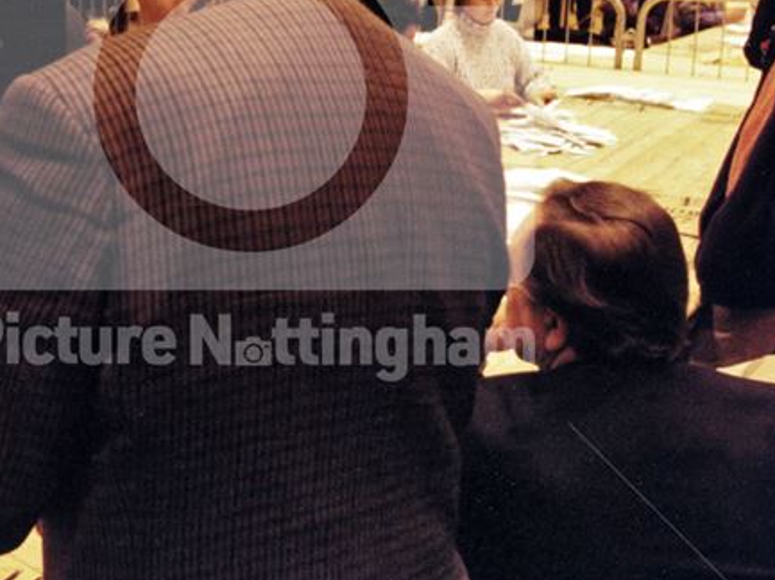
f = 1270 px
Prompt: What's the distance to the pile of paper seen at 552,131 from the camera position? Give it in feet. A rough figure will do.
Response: 12 ft.

